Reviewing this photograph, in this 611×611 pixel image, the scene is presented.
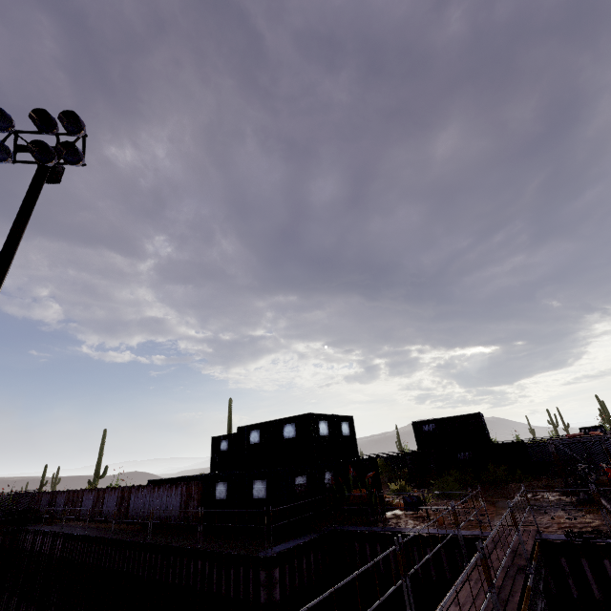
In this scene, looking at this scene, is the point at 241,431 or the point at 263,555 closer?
the point at 263,555

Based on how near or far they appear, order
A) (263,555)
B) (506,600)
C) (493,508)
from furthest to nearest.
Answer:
1. (493,508)
2. (263,555)
3. (506,600)

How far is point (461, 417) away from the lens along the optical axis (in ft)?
90.4

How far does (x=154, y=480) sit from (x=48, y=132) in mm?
20255

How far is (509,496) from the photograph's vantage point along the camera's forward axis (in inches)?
701

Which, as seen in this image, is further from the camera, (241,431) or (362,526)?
(241,431)

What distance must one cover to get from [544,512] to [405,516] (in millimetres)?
5694

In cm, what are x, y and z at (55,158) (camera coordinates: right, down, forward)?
(-641, -376, 784)

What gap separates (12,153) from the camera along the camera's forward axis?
777cm

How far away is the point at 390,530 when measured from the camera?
12.5 m

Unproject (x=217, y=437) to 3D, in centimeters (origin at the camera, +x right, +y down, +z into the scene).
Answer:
(-717, 1074, 2481)

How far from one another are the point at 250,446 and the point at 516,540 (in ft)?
45.7

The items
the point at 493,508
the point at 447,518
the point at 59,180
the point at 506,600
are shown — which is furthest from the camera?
the point at 493,508

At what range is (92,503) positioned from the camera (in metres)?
24.0

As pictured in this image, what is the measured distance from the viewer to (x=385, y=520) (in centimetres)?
1414

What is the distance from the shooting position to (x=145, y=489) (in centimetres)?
2027

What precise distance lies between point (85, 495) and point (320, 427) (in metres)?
22.1

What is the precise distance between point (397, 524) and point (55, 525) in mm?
27316

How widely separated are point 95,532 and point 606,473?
2856 centimetres

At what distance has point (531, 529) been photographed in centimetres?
1072

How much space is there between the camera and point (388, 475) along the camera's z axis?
29.4 meters

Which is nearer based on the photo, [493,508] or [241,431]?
[493,508]

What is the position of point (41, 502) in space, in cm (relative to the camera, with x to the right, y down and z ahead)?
(-2610, 1949, 3020)
